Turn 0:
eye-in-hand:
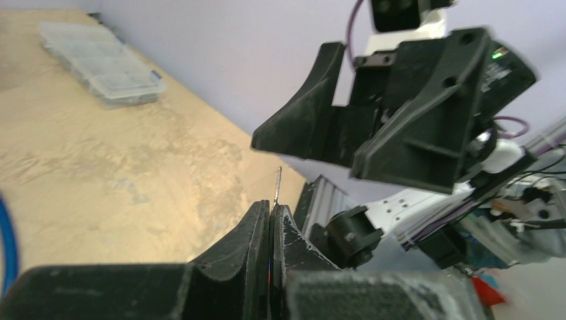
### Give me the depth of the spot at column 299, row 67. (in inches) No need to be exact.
It's roughly 27 inches from the lens.

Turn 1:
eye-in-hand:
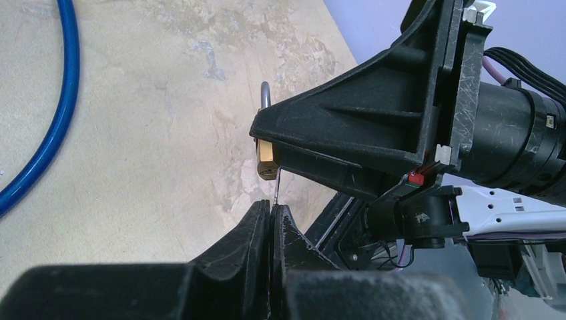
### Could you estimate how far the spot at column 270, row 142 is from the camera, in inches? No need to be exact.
Somewhere near 6 inches.

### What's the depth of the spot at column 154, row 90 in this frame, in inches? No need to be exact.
Looks like 12 inches.

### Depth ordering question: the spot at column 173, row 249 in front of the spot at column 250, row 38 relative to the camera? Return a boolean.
true

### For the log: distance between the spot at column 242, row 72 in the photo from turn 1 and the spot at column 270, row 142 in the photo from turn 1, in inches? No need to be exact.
Estimated: 11 inches.

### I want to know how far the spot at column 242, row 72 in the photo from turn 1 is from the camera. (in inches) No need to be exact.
Estimated at 16 inches.

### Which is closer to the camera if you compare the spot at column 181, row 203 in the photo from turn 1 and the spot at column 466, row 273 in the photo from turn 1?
The nearer one is the spot at column 181, row 203 in the photo from turn 1.

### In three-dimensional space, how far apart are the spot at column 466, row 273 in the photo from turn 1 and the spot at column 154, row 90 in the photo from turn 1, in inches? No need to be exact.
roughly 31 inches

